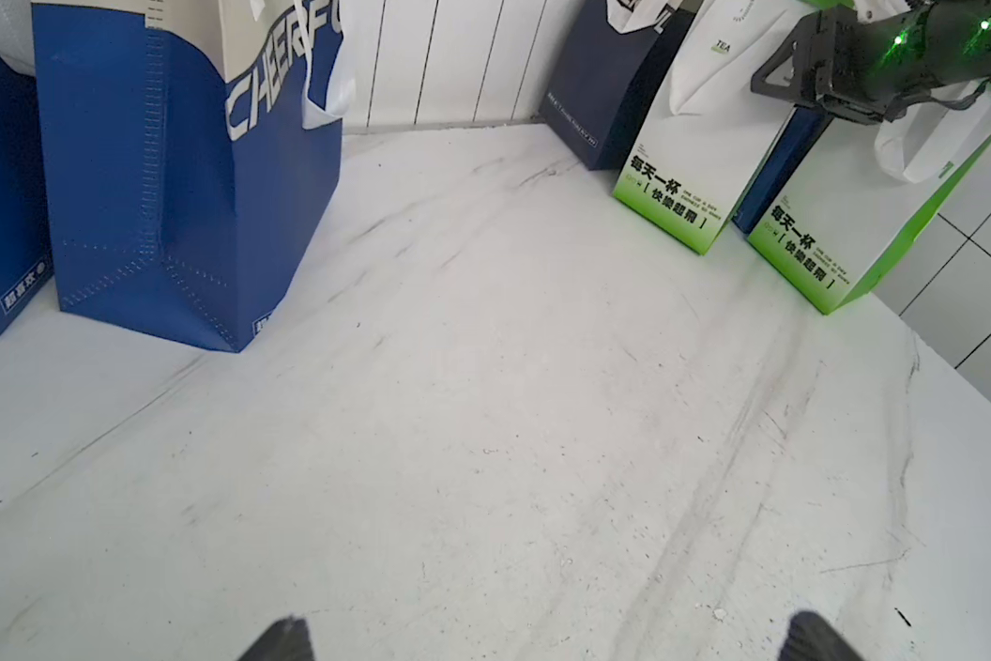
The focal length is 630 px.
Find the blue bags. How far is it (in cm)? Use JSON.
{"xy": [173, 155], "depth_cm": 34.1}
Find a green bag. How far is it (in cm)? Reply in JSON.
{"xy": [848, 174], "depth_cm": 62.7}
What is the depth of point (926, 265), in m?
0.740
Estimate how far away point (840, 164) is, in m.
0.632
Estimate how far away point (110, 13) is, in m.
0.297
